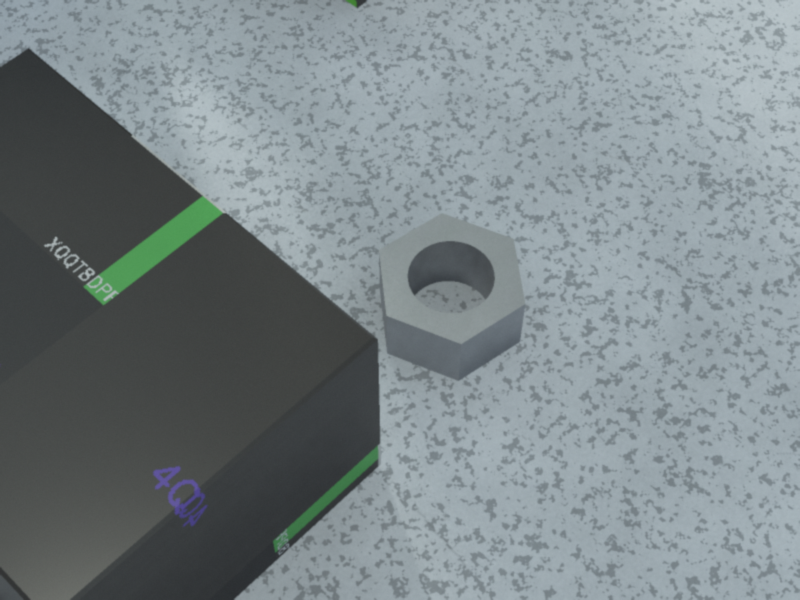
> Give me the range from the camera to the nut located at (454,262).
33.8 centimeters
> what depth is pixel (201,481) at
25.4 centimeters
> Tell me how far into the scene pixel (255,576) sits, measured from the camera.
30.0 centimeters
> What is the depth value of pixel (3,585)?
25.6 centimeters
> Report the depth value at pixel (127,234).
28.4 centimeters
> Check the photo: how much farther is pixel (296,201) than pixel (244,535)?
7.7 centimeters
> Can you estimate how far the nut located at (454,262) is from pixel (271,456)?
8.9 centimeters
